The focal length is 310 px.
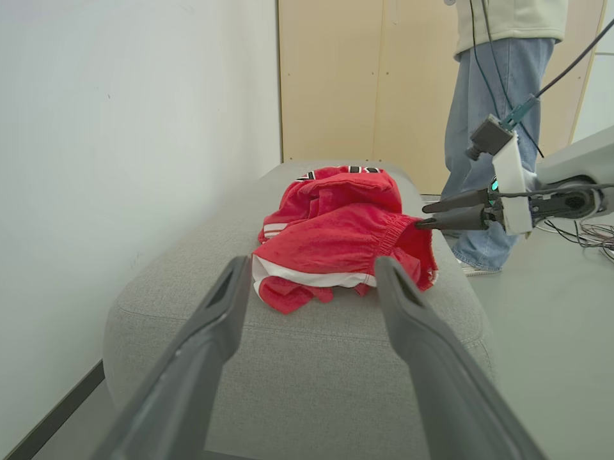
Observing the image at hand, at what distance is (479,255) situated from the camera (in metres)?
1.09

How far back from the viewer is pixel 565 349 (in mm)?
770

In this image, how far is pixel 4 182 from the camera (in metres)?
0.53

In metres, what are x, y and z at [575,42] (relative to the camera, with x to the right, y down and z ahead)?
(1.480, -1.040, 1.620)

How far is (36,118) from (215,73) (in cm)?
73.7

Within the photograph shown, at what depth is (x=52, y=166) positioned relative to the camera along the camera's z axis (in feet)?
2.01

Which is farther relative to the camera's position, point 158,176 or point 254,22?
point 254,22

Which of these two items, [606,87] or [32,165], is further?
[606,87]

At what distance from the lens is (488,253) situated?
107.8 cm

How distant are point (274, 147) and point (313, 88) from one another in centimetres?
43.3

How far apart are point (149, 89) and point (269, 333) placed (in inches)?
30.58

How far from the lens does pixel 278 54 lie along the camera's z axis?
187.0 cm

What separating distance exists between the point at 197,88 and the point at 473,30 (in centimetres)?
88.4

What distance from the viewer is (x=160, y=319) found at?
1.444 ft

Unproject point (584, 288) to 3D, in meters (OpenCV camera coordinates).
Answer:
(1.001, 0.210, 1.044)

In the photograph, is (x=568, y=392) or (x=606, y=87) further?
(x=606, y=87)

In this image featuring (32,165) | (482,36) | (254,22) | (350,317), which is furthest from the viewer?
(254,22)

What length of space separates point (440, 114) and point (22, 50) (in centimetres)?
189.8

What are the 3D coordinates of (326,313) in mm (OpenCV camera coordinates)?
(25, 110, 405)

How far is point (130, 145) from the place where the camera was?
2.642 feet

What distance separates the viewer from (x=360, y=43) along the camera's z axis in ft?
5.95

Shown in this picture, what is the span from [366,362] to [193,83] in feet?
3.39

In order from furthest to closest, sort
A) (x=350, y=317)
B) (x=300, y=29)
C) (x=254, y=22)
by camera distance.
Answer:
(x=300, y=29)
(x=254, y=22)
(x=350, y=317)
